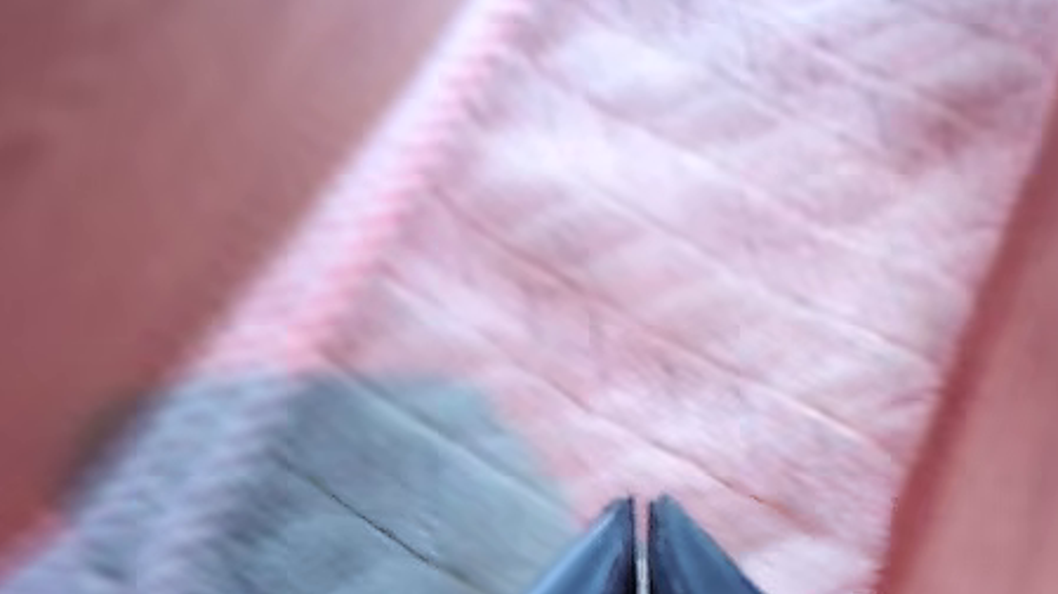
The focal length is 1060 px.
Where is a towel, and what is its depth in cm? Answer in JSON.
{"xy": [665, 234], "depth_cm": 24.0}
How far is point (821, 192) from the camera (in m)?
0.25
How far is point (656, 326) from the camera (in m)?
0.23
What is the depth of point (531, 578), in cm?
21.3
